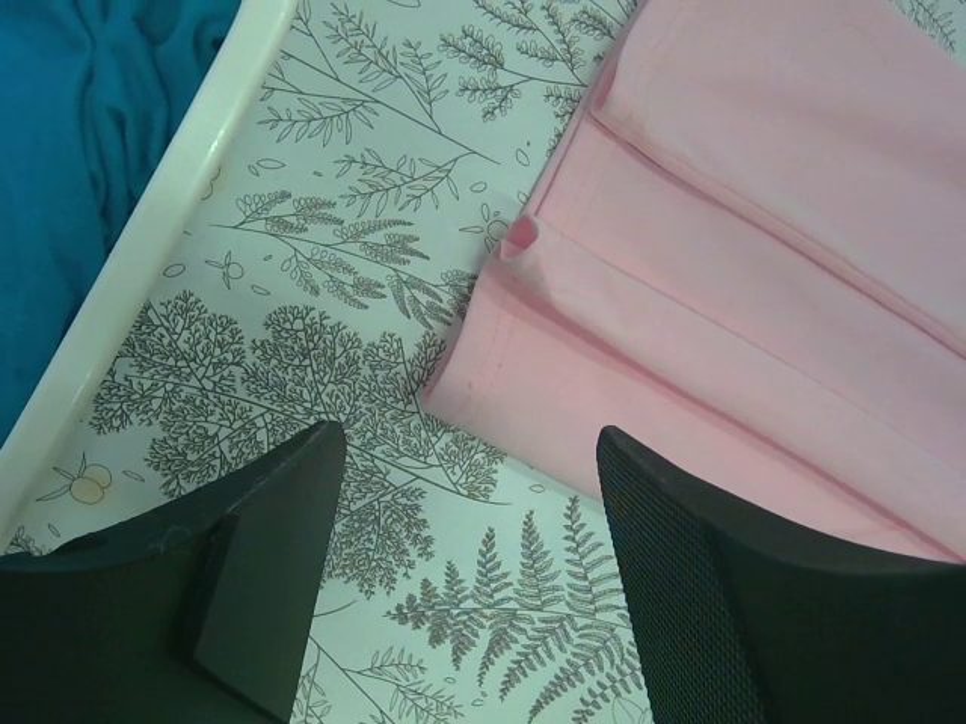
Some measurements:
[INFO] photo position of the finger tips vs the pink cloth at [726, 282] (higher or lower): Lower.
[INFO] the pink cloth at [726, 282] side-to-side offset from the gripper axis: Right 4.3 in.
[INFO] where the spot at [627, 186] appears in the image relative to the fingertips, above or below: Above.
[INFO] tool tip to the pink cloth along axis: 4.2 in.
